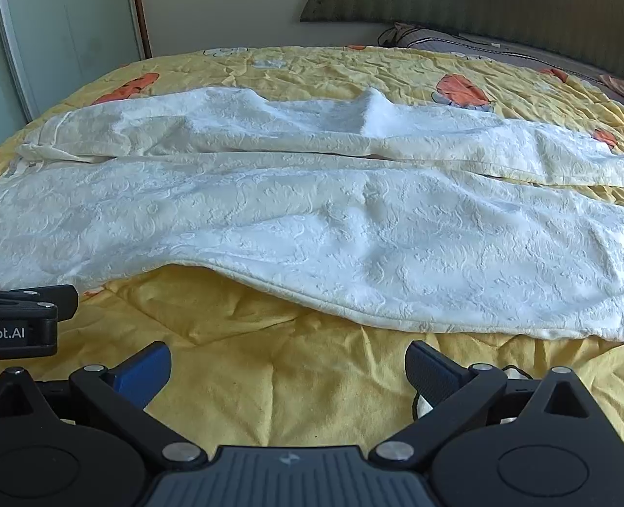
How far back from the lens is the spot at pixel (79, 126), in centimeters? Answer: 36.7
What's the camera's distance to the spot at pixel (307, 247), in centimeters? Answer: 23.5
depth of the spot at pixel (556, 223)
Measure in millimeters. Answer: 247
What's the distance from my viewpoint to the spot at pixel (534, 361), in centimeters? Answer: 17.4
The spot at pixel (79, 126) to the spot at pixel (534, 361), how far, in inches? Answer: 20.1
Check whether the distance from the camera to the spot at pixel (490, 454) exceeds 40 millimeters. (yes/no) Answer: Yes
